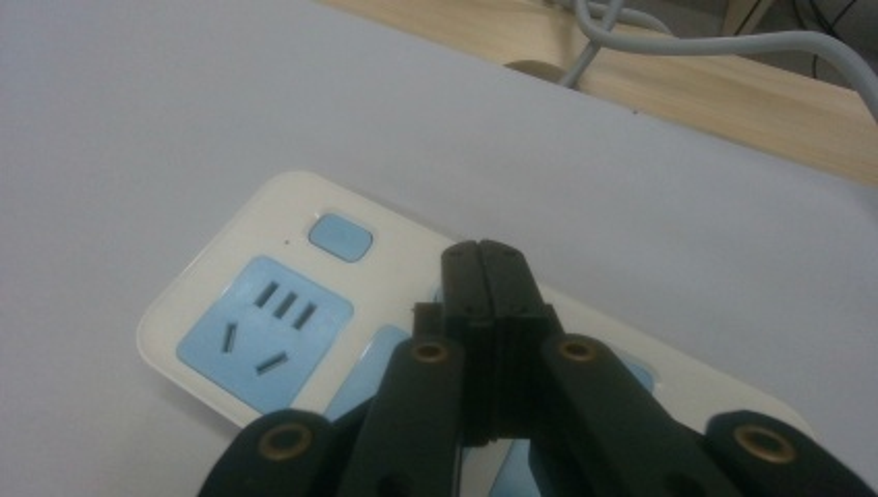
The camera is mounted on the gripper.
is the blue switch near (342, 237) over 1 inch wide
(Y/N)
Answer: N
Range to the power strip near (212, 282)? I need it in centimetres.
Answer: The camera is 12 centimetres from the power strip near (212, 282).
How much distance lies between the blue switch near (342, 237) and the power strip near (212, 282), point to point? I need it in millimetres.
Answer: About 38 millimetres, straight-line.
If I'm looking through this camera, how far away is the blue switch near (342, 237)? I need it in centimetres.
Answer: It's 13 centimetres away.
